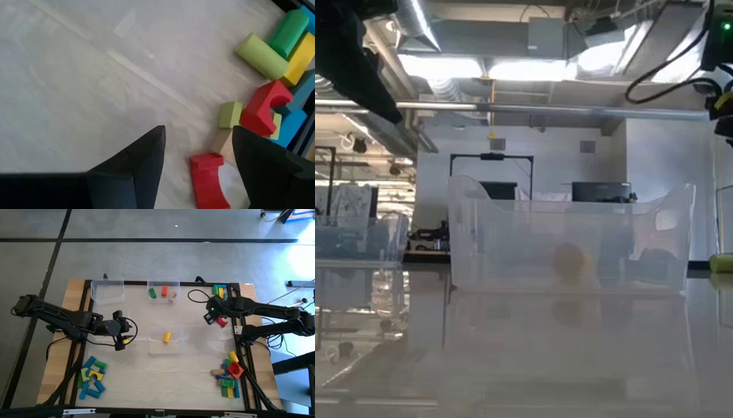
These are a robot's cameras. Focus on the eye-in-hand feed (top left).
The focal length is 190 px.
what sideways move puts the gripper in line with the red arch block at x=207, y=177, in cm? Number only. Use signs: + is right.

1.7

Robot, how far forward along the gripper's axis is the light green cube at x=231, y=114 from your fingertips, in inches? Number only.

3.9

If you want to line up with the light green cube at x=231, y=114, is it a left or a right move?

right

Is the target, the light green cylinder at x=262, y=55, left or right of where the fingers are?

right

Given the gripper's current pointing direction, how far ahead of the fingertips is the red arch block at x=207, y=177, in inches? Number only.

3.0

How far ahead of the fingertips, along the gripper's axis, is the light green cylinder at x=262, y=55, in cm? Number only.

13.3

